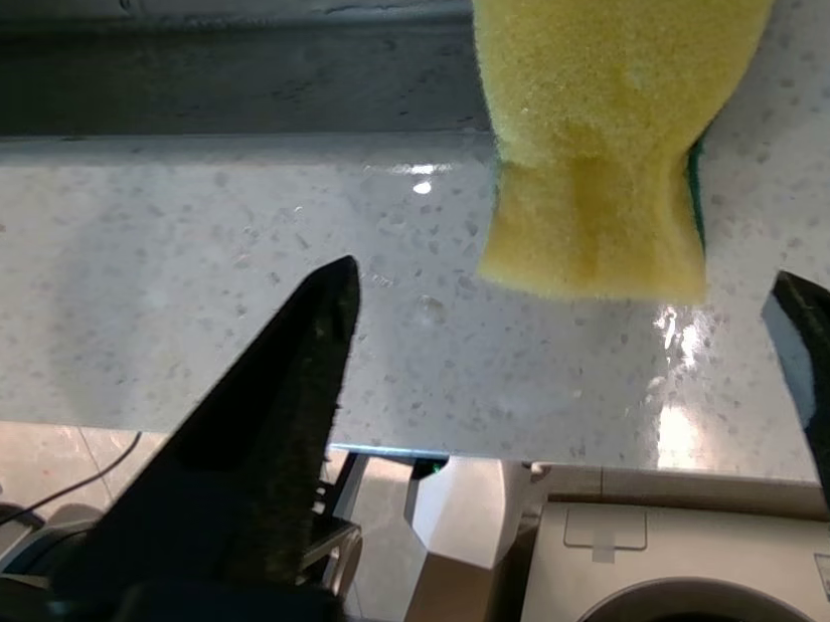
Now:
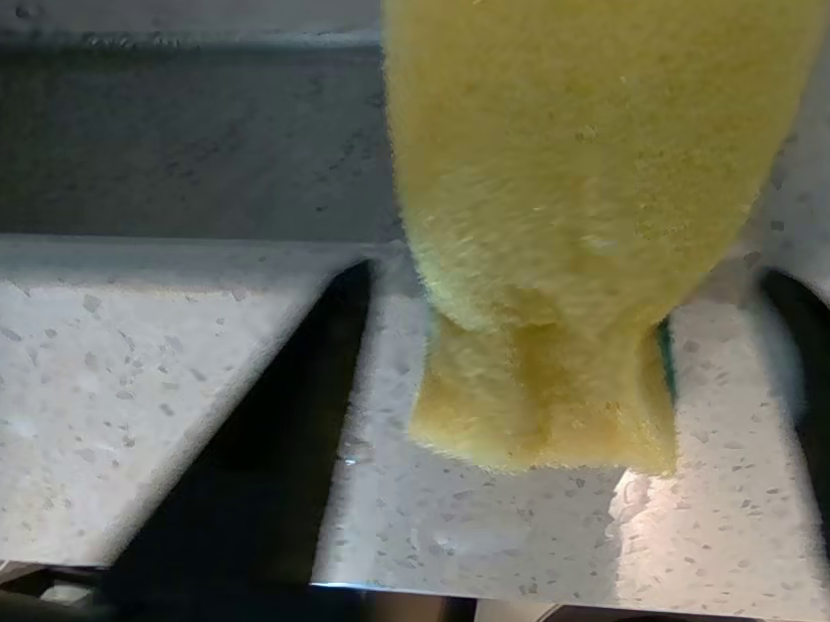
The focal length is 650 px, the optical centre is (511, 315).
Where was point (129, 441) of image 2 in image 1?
[241, 309]
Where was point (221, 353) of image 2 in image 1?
[323, 222]
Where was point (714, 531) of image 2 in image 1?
[743, 387]
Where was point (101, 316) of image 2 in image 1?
[228, 190]
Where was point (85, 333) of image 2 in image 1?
[214, 207]
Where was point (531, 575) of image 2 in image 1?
[580, 436]
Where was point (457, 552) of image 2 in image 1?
[515, 414]
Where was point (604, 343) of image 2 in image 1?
[641, 170]
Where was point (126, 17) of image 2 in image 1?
[225, 0]
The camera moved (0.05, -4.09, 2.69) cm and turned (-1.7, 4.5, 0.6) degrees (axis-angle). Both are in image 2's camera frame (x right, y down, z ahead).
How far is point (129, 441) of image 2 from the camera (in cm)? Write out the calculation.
In image 1: (241, 309)
Lens distortion: small
Corrected for the turn = (241, 309) rotated by (1.7, -4.5, -0.6) degrees = (179, 292)
Parallax in y = 292 - 441 = -149 px
Pixels from centre = 292 - 315 = -23 px
Depth = (focal length × move down - pixels from centre × move ahead) / parallax = (650 × (-4.09) - (-23) × 2.69) / (-149) = (-2658.5 - (-61.87)) / (-149) = -2596.63 / (-149) = 17.4 cm
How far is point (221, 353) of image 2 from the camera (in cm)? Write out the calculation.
In image 1: (323, 222)
Lens distortion: small
Corrected for the turn = (323, 222) rotated by (1.7, -4.5, -0.6) degrees = (264, 202)
Parallax in y = 202 - 353 = -151 px
Pixels from centre = 202 - 315 = -113 px
Depth = (focal length × move down - pixels from centre × move ahead) / parallax = (650 × (-4.09) - (-113) × 2.69) / (-151) = (-2658.5 - (-303.97)) / (-151) = -2354.53 / (-151) = 15.6 cm
